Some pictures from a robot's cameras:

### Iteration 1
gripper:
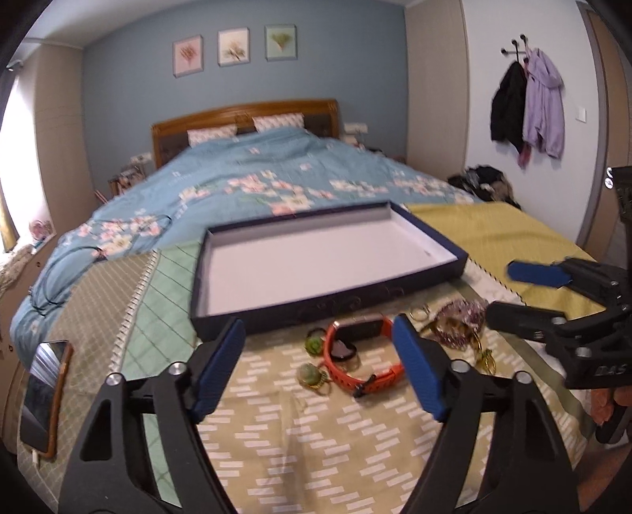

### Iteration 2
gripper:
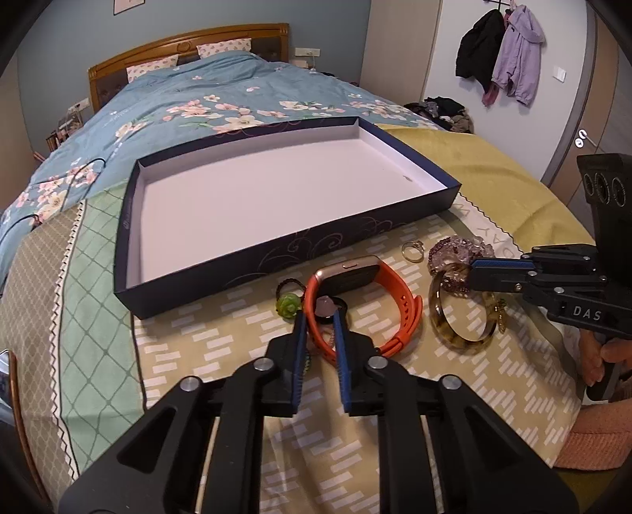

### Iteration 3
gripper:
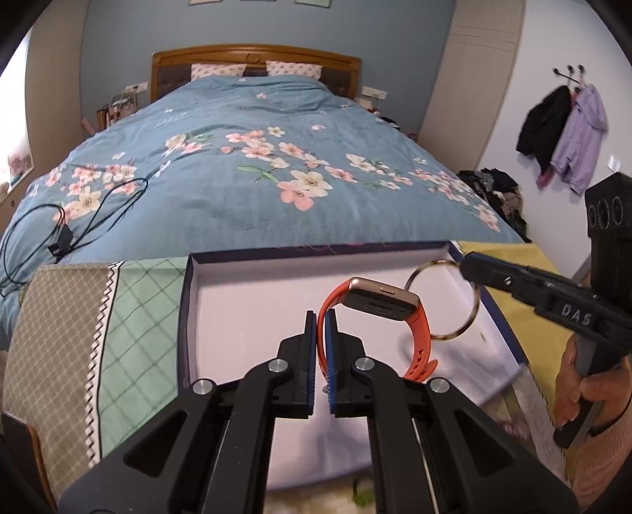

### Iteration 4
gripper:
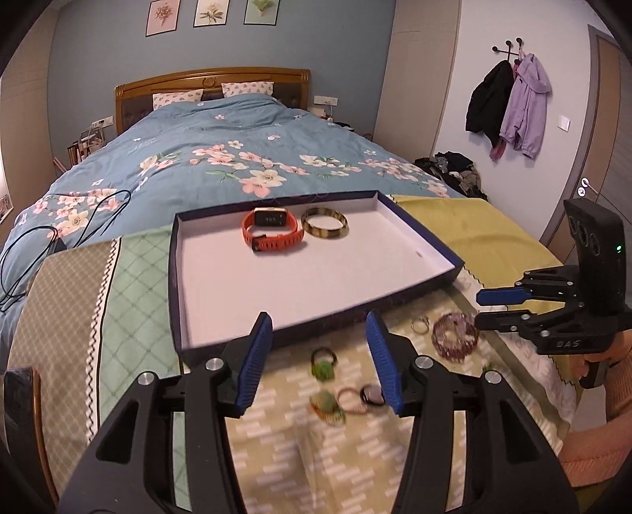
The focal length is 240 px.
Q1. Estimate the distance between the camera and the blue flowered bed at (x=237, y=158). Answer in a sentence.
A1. Its depth is about 0.659 m.

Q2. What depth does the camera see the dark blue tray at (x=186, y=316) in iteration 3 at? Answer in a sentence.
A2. It's roughly 0.160 m from the lens.

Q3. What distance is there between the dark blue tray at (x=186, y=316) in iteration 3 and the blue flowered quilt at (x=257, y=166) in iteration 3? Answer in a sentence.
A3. I'd say 0.393 m.

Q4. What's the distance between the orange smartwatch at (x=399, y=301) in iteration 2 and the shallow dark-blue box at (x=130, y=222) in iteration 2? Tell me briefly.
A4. Looks like 0.213 m.

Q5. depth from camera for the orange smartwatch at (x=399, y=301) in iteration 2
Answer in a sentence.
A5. I'd say 0.149 m.

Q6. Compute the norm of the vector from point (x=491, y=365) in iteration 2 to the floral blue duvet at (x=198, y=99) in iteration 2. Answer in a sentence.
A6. It's about 0.959 m.

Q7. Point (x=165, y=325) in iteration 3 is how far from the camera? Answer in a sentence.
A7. Its depth is about 0.170 m.

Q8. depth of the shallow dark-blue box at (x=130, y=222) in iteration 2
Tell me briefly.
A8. Roughly 0.153 m from the viewpoint.

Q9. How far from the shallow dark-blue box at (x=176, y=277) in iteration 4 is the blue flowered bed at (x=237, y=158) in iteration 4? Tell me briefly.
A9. Close to 0.569 m.

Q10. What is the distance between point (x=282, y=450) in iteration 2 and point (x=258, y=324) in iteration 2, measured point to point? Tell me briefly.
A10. Just about 0.074 m.

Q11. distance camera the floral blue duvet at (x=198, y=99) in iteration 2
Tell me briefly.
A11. Depth: 0.636 m.

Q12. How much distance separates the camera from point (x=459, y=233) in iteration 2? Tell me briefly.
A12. About 0.206 m from the camera.

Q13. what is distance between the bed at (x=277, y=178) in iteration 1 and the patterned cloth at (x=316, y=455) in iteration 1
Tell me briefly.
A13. Just about 0.916 m.

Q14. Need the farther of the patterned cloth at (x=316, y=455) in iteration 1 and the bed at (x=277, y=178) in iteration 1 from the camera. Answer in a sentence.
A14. It's the bed.

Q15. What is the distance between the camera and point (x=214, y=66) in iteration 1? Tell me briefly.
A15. Somewhere near 1.613 m.

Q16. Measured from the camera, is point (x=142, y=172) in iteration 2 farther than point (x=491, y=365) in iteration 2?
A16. yes

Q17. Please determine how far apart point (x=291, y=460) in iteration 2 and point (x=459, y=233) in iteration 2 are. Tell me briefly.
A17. Close to 0.225 m.

